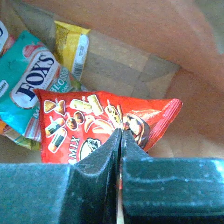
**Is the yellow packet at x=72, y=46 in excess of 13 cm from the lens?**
Yes

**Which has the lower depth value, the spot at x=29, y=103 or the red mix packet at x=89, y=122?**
The red mix packet at x=89, y=122

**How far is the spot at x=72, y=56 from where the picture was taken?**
30.1 cm

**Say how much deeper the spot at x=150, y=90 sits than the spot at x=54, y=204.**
33.6 cm

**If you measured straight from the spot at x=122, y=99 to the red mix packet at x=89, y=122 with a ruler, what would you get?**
3.7 cm

